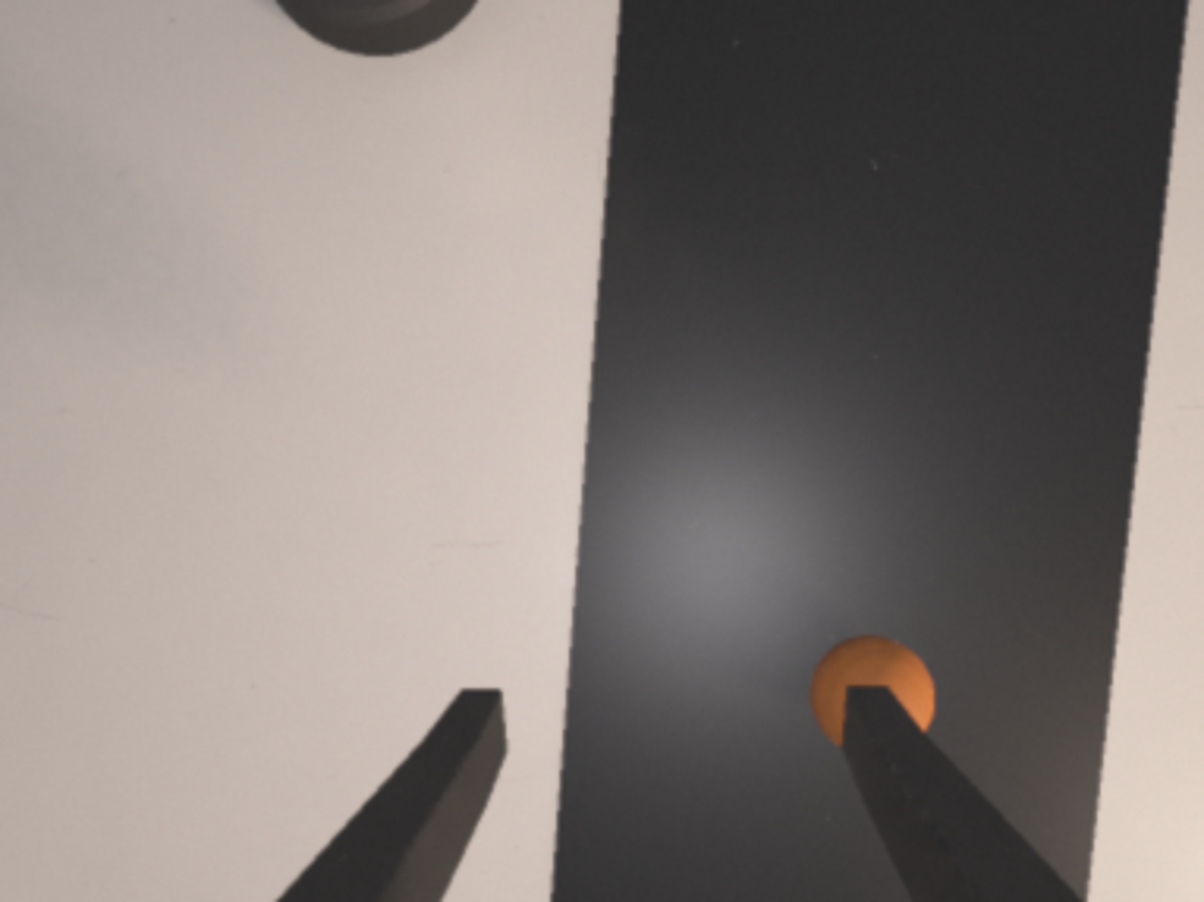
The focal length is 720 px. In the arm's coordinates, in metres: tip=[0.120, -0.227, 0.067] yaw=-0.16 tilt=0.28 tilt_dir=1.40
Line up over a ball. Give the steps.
Ball: pixel (869, 667)
Where the gripper would land: (673, 642)
Error right in the picture ≈ 0.065 m
Error up in the picture ≈ -0.004 m
Picture right, in the arm's axes = (cos(yaw), sin(yaw)) = (cos(-0.16), sin(-0.16)) = (0.987, -0.159)
Picture up, in the arm's axes = (-sin(yaw), cos(yaw)) = (0.159, 0.987)
Move = error right × picture right + error up × picture up = 0.065 × (0.987, -0.159) + (-0.004) × (0.159, 0.987) = (0.064, -0.014) m
New position = tip + move = (0.120, -0.227) + (0.064, -0.014) = (0.184, -0.241) m
Length of the move = √(0.064² + (-0.014)²) = 0.066 m
Lined up before the move (within 0.02 m)? 0.066 ≥ 0.02, so no
